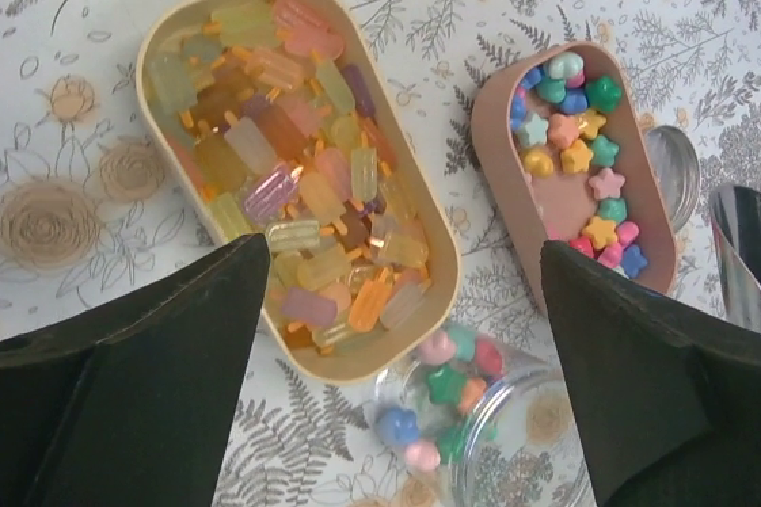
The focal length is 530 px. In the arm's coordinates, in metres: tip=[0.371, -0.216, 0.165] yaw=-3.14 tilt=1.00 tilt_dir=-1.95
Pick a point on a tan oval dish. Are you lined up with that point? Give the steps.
Tan oval dish: at (353, 365)
Spot straight below the gripper: (277, 226)
Gap right in the picture ≈ 0.036 m
Gap up in the picture ≈ -0.069 m
Picture right, in the arm's axes = (cos(yaw), sin(yaw)) = (cos(-3.14), sin(-3.14)) = (-1.000, -0.002)
Picture up, in the arm's axes = (-sin(yaw), cos(yaw)) = (0.002, -1.000)
Move = gap right · picture right + gap up · picture up = 0.036 · (-1.000, -0.002) + (-0.069) · (0.002, -1.000) = (-0.036, 0.069) m
Target = tip + move = (0.371, -0.216) + (-0.036, 0.069) = (0.335, -0.147) m
Distance to move = √((-0.036)² + 0.069²) = 0.078 m
Lined up (within 0.02 m)? 0.078 ≥ 0.02, so no
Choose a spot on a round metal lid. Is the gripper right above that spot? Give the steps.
Round metal lid: at (672, 155)
Spot straight below the gripper: (277, 226)
Gap right in the picture ≈ 0.318 m
Gap up in the picture ≈ 0.049 m
Picture right, in the arm's axes = (cos(yaw), sin(yaw)) = (cos(-3.14), sin(-3.14)) = (-1.000, -0.002)
Picture up, in the arm's axes = (-sin(yaw), cos(yaw)) = (0.002, -1.000)
Move = gap right · picture right + gap up · picture up = 0.318 · (-1.000, -0.002) + 0.049 · (0.002, -1.000) = (-0.318, -0.050) m
Target = tip + move = (0.371, -0.216) + (-0.318, -0.050) = (0.053, -0.266) m
Distance to move = √((-0.318)² + (-0.050)²) = 0.322 m
Lined up (within 0.02 m)? 0.322 ≥ 0.02, so no
